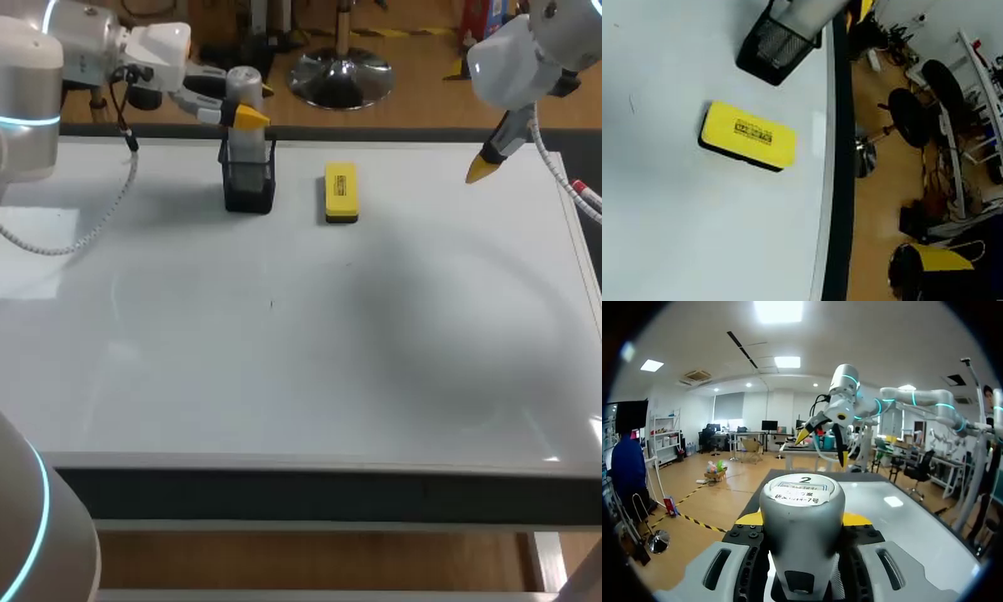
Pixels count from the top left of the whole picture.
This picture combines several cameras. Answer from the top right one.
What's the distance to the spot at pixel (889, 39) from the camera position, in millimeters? The depth is 2581 mm.
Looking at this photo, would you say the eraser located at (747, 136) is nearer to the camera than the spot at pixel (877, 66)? Yes
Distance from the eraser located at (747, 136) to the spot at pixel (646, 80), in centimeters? I'd say 13.8 cm.
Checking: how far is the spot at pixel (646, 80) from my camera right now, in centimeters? 27.3 cm or so.
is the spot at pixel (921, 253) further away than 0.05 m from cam Yes
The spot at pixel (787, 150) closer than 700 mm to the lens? Yes
